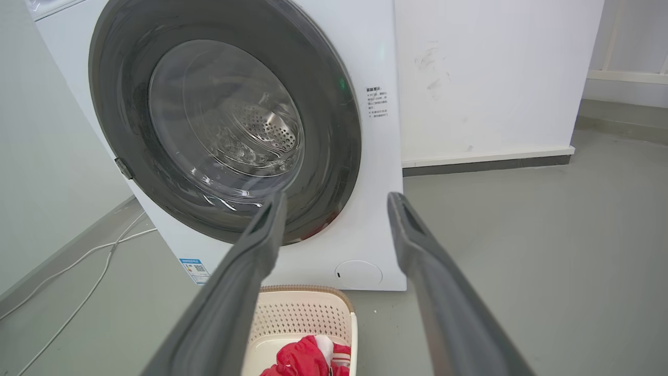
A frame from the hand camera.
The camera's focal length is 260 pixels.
[request] In this picture, how far from the camera is the point at 533,326? I need it in centimetres. Number only.
[reply] 53.8
[request] At what distance from the camera does the white wall at 496,79 appear? I need it in centimetres. Number only.
[reply] 86.8
[request] How do the door at 334,114 and the point at 577,289 compare, which is closer to the camera?
[reply] door at 334,114
[request] Okay, the point at 485,106 versus the point at 102,188: which one's closer to the camera?
[reply] point at 485,106
